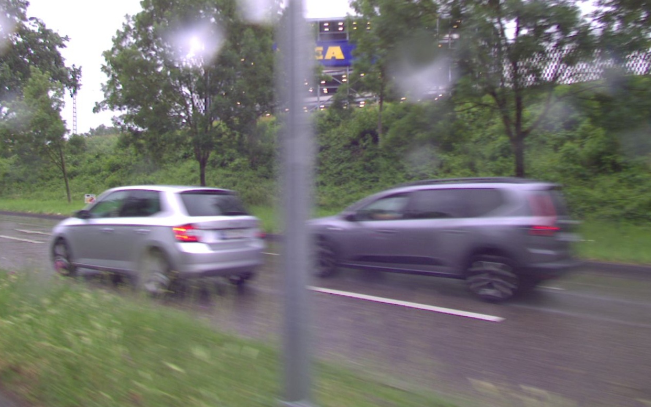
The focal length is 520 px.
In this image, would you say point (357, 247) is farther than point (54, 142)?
No

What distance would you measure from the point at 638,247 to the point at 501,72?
34.5 feet

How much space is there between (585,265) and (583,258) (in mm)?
161

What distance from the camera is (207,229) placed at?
6.14 metres

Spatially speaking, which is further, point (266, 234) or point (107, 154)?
point (107, 154)

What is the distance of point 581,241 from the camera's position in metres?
6.53

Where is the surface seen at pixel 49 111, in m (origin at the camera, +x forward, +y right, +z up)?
(32.11, -17.82, 5.69)

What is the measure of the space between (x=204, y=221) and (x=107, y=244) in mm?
1905

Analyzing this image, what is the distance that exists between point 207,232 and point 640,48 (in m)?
10.8

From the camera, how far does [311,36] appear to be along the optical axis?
2548mm

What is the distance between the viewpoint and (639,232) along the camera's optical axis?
20.6 feet

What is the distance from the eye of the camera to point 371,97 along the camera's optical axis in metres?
27.4

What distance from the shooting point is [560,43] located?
12.5 meters

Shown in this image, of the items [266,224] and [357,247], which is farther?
[357,247]

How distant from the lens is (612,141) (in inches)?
774

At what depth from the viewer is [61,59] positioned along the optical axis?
51.5 metres

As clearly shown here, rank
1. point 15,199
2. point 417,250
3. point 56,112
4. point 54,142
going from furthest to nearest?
1. point 15,199
2. point 56,112
3. point 54,142
4. point 417,250

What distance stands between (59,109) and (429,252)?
31.9m

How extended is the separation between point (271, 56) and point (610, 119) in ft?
77.9

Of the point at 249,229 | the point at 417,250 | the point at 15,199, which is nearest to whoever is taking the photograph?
the point at 249,229

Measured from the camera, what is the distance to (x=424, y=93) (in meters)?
14.5

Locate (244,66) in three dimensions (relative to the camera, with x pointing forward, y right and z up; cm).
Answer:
(2359, -377, 614)

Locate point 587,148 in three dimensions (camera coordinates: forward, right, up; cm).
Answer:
(2184, 1045, 217)
